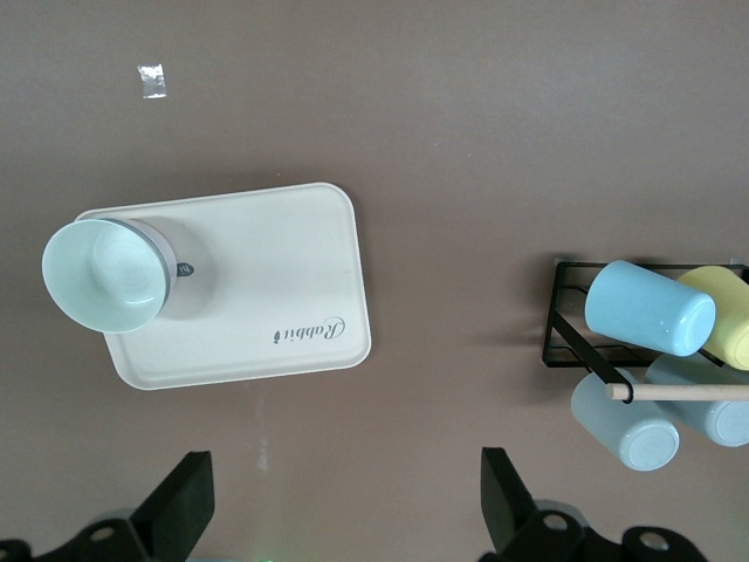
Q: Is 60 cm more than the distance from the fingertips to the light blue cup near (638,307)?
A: Yes.
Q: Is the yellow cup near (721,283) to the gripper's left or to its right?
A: Right.
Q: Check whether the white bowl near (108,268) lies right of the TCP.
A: No.
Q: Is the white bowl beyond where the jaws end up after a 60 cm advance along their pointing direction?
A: No.
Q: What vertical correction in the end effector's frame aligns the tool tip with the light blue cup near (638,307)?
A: Up by 2.3 cm.
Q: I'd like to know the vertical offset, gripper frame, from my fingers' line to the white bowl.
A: Up by 5.3 cm.
